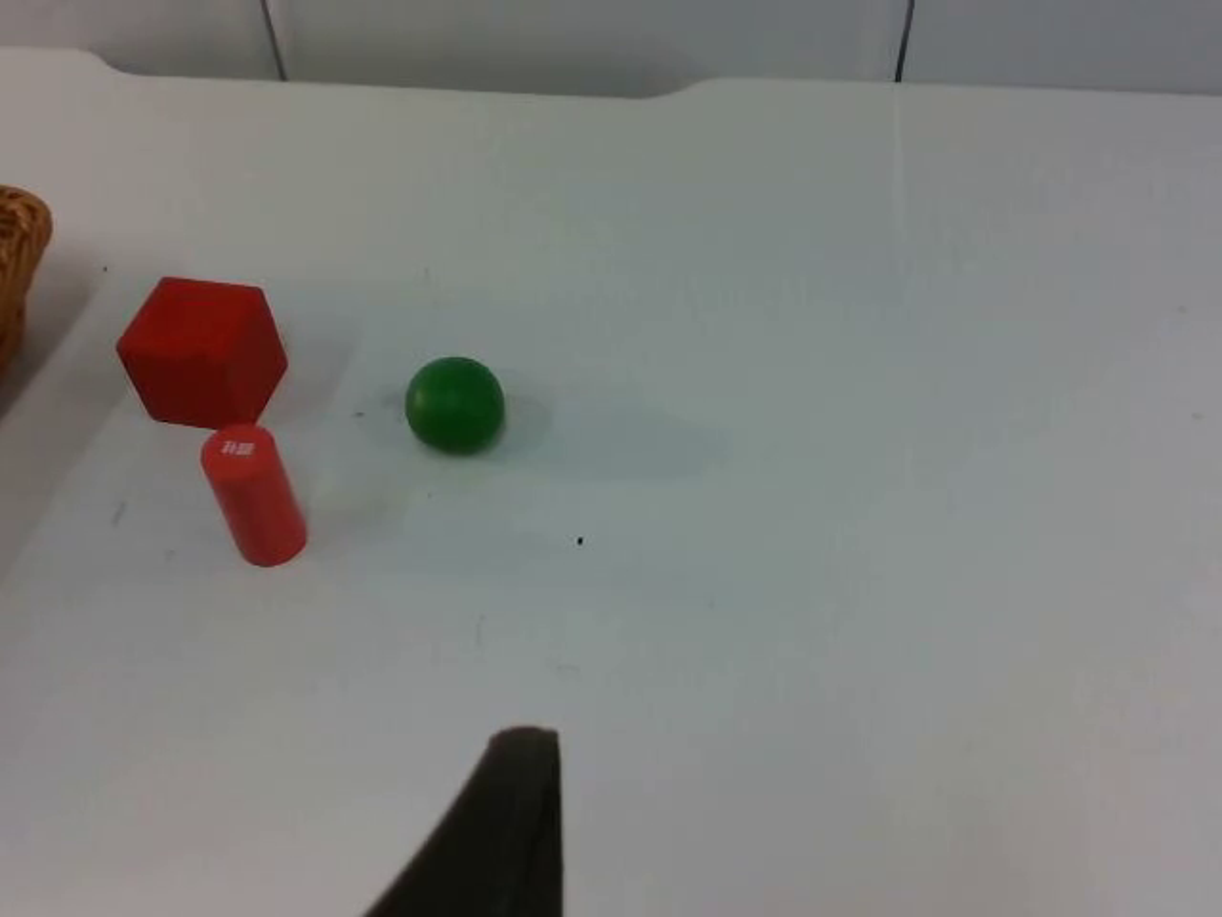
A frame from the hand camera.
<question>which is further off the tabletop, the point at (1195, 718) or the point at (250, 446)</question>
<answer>The point at (250, 446) is higher.</answer>
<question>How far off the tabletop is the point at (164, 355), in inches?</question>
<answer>It's 1.9 in up.</answer>
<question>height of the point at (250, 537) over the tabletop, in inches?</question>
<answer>It's 0.8 in up.</answer>
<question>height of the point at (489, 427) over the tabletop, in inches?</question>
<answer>It's 0.7 in up.</answer>
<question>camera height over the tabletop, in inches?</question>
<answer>The camera is at 15.3 in.</answer>
